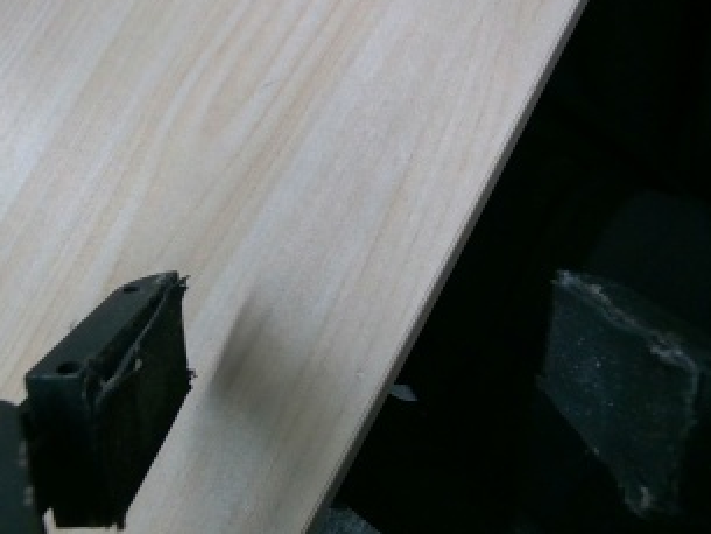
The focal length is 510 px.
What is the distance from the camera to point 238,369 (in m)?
0.102

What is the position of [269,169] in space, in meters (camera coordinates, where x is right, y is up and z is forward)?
(-0.020, 0.022, 0.114)

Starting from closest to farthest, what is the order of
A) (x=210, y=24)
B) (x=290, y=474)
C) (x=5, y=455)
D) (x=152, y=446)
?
(x=5, y=455) < (x=152, y=446) < (x=290, y=474) < (x=210, y=24)

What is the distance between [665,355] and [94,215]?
0.118m

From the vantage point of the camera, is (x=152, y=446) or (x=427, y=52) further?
(x=427, y=52)

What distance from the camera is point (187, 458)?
99 mm

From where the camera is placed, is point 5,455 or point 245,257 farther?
point 245,257

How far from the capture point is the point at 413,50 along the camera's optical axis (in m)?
0.116

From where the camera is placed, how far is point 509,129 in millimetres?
107

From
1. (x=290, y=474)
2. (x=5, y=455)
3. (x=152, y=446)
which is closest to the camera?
(x=5, y=455)

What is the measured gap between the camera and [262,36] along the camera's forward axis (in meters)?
0.124

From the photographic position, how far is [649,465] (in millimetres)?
69

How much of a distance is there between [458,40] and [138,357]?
0.095 metres

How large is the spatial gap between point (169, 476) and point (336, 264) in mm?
55

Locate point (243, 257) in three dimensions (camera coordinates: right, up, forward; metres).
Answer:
(-0.024, 0.002, 0.109)

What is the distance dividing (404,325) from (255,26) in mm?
84

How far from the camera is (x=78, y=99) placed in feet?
0.424

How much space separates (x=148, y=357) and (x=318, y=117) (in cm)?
6.8

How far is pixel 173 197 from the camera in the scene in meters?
0.116

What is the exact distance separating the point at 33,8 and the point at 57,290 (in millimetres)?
90

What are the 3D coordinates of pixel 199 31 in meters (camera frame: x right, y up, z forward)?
(-0.041, 0.061, 0.128)

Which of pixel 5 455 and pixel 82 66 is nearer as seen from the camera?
pixel 5 455

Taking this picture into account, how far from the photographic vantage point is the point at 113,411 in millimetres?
61
